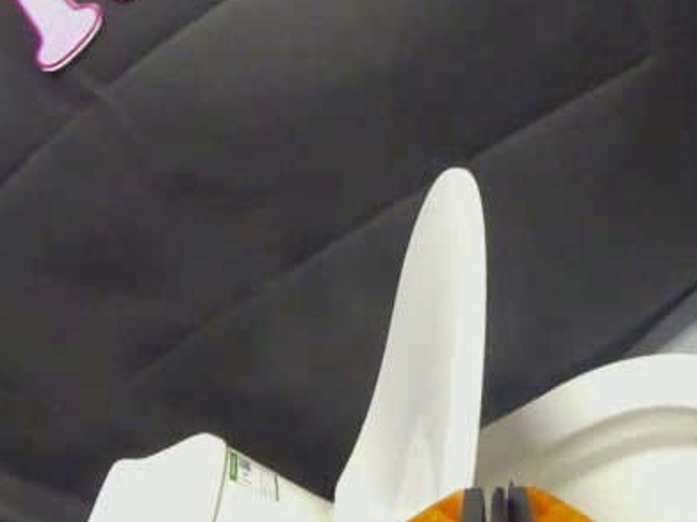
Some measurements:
So how far away from us is the surface at (583,15) in this picture? Answer in a sentence.

The estimated depth of the surface at (583,15) from the camera is 63.5 cm.

Find the depth of the surface at (328,309). Answer in a sentence.

Relative to the camera, the surface at (328,309) sits at a depth of 80.6 cm.

Roughly how much farther back than the surface at (328,43) is the surface at (148,246)? Answer in a sentence.

Subtracting the depth of the surface at (328,43) from that of the surface at (148,246) gives 11.1 cm.

From where the camera sits, does the surface at (603,189) lie nearer than the surface at (63,446)? Reply YES or NO.

YES.

Estimate depth: the surface at (471,72). Answer in a sentence.

The distance between the lens and the surface at (471,72) is 66.9 cm.

